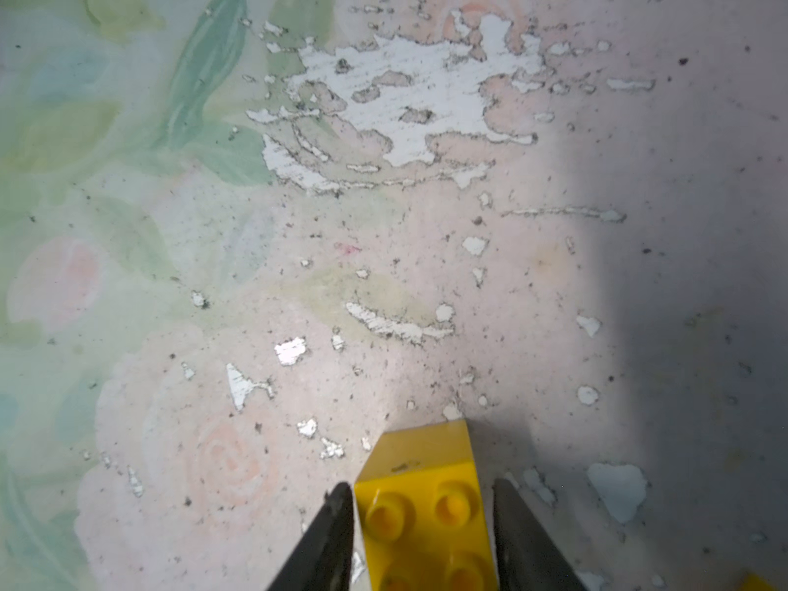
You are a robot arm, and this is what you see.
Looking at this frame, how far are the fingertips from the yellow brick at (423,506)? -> approximately 1.5 cm
